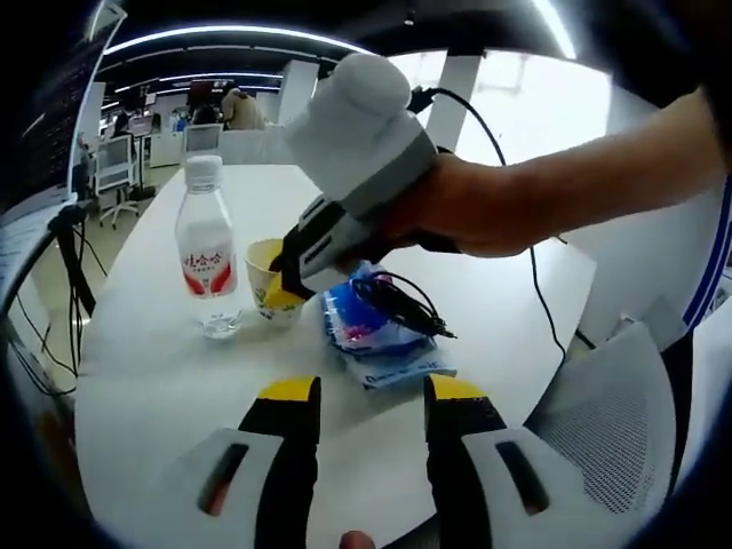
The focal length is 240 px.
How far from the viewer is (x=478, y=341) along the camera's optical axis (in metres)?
0.308

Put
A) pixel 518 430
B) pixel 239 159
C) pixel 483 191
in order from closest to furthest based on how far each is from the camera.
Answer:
1. pixel 518 430
2. pixel 483 191
3. pixel 239 159

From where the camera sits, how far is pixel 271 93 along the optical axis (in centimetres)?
447.6

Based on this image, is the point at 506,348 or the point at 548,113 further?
the point at 548,113

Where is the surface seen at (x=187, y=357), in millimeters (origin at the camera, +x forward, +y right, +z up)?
(177, -186, -84)

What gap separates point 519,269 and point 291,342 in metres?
0.612

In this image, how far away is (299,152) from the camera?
0.350 ft

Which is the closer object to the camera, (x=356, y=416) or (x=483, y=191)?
(x=483, y=191)

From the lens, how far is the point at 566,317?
1.412ft

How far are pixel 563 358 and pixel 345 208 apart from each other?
1.412 ft

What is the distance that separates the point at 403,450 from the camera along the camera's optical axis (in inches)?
6.54

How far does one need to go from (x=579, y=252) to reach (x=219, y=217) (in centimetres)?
202.0

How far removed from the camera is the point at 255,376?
0.191 m

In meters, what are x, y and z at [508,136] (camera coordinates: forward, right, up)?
(2.181, 1.586, 1.597)

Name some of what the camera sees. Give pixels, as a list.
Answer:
- worktop (148, 378)

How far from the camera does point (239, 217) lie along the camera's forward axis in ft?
1.474

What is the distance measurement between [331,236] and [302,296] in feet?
0.182

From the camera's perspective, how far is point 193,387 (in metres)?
0.157
